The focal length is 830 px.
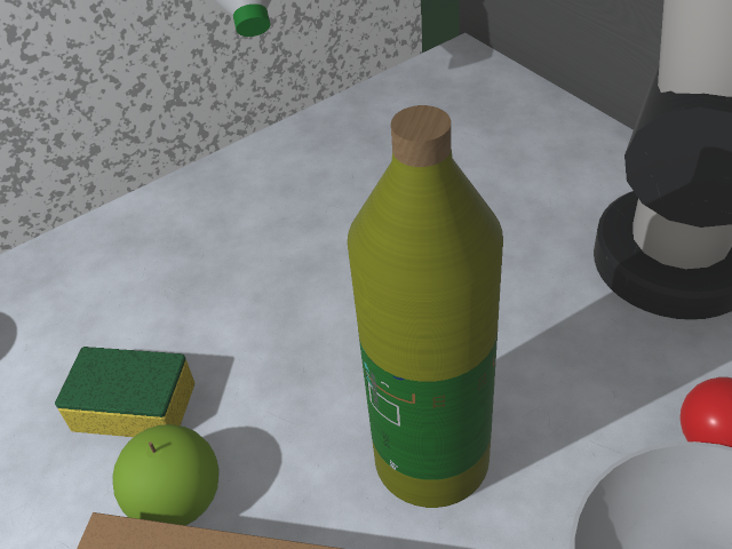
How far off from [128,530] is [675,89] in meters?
0.484

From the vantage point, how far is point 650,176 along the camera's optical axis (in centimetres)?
63.1

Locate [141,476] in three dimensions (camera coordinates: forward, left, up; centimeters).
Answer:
(56.8, 15.4, -13.8)

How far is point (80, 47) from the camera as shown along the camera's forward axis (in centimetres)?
88.2

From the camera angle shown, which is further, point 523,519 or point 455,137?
point 455,137

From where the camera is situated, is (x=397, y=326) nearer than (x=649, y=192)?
Yes

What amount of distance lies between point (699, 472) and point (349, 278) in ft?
1.121

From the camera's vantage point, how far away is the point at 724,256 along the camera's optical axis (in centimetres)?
70.5

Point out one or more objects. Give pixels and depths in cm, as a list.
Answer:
- sponge (125, 391): 65.0 cm
- bottle (427, 315): 45.1 cm

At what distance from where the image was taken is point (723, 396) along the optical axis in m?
0.587

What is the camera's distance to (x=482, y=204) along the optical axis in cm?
45.0

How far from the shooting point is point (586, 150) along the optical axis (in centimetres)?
87.5

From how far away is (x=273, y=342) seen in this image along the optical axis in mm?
726

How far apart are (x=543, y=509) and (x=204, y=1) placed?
66.5 cm

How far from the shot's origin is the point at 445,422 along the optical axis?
527 mm

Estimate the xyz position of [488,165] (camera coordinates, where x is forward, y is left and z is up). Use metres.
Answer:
(0.870, -0.129, 0.115)

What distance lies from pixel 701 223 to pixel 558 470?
22.0cm

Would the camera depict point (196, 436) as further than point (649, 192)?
No
